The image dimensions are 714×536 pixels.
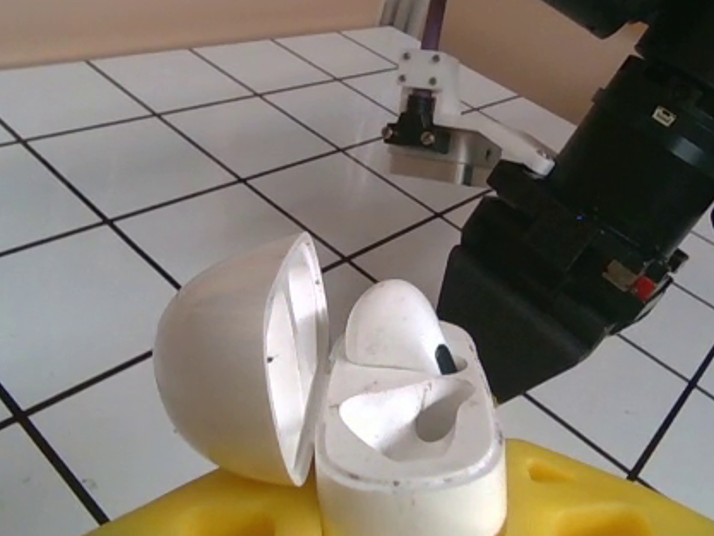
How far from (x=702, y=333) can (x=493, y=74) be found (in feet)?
1.542

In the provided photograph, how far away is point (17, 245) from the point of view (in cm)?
36.4

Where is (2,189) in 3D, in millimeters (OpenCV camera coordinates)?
(-204, -46, 398)

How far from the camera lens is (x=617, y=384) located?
38.6 cm

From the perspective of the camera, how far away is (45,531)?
0.253 meters

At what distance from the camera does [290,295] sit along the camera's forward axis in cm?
7.8

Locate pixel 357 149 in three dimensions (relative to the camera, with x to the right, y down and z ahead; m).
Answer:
(0.000, -0.095, 0.540)

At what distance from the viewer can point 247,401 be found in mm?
69

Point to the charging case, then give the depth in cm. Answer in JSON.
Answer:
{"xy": [406, 483], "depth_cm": 6.4}

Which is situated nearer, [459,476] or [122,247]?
[459,476]

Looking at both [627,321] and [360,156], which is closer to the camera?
[627,321]

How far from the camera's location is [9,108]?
18.41 inches

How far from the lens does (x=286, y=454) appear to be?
6.9 cm

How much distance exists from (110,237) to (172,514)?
0.341m

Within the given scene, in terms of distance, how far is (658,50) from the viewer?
22.2 centimetres

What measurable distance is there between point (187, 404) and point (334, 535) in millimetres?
20

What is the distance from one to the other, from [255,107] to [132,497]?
361 millimetres

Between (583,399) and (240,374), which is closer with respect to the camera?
(240,374)
